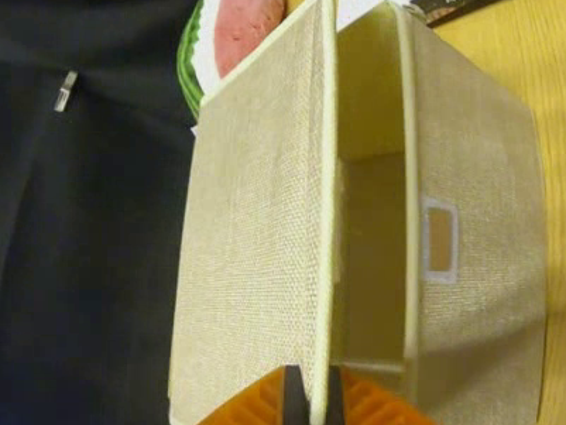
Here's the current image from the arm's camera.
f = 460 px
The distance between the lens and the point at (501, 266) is 23 cm.
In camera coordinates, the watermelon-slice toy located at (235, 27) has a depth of 56 cm.
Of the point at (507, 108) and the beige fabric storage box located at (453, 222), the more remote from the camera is the point at (507, 108).
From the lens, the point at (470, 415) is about 19 cm away.
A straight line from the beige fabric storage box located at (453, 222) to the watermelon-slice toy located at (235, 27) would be 49 cm long.
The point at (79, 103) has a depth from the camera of 111 cm.
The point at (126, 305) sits 110 cm from the camera.
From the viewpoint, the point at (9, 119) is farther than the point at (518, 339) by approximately 76 cm.
